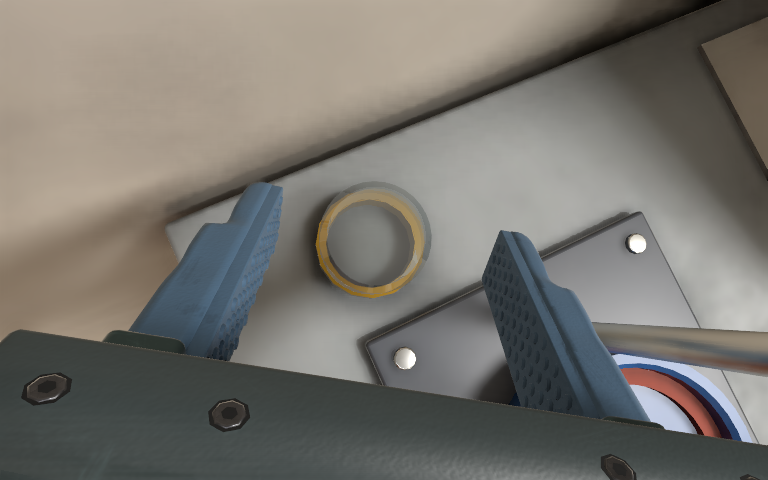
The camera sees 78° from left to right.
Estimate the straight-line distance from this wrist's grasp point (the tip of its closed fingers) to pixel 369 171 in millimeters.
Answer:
79

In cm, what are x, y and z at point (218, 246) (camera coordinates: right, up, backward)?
(-3.8, -0.1, -10.8)

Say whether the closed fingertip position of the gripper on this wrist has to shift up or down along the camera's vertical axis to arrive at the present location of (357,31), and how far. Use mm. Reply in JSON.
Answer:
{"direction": "up", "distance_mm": 61}

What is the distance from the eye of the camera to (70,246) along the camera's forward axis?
21.0 centimetres

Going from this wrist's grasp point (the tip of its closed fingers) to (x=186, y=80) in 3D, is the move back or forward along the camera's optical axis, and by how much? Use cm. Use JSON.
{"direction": "back", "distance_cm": 2.5}

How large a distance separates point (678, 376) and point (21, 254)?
27.5 cm

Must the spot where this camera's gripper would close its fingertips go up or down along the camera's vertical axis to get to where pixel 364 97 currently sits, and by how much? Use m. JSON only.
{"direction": "up", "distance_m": 0.057}

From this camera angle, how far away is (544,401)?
0.103 m

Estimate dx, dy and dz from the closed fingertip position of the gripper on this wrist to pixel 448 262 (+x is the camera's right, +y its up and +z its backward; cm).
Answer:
(2.9, -1.2, -7.1)

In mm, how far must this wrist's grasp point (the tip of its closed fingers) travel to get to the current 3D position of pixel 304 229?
74

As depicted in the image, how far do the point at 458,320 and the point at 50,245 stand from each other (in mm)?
177

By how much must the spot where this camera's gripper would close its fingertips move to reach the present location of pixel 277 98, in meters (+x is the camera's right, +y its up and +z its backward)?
(-0.038, 0.047, -0.009)

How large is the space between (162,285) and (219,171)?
11.9 cm

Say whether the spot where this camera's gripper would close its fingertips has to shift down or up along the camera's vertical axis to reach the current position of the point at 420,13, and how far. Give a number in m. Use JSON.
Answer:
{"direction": "up", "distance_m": 0.070}

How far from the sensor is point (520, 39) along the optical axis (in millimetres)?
210

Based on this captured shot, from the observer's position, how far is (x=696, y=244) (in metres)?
0.242

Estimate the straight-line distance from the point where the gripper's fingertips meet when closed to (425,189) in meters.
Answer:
0.080

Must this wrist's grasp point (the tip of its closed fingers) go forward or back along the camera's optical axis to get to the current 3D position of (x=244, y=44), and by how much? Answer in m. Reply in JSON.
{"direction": "back", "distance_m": 0.029}

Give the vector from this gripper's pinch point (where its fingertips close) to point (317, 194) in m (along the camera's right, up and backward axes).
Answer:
(-0.032, 0.020, -0.067)

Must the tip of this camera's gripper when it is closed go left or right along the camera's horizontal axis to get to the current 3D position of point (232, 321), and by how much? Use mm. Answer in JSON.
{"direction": "left", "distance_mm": 33}
